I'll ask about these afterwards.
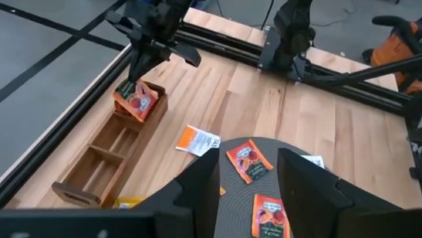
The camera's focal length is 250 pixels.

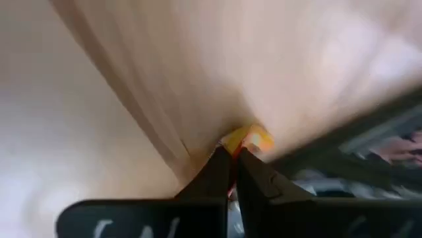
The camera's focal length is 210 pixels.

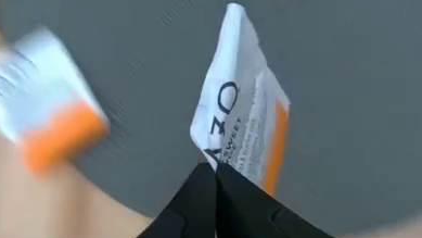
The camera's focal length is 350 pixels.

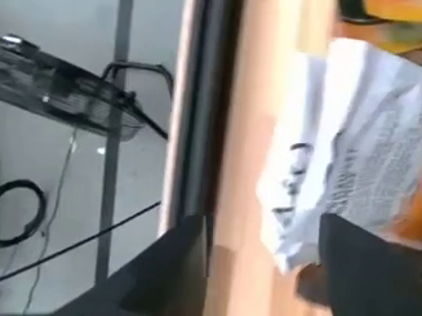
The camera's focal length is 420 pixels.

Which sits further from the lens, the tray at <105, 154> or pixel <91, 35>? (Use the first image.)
pixel <91, 35>
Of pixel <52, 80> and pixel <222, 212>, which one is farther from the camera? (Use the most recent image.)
pixel <52, 80>
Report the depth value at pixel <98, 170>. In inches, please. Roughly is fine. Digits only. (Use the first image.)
18
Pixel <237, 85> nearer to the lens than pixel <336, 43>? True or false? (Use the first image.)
true
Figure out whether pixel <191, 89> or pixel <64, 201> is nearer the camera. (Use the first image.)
pixel <64, 201>
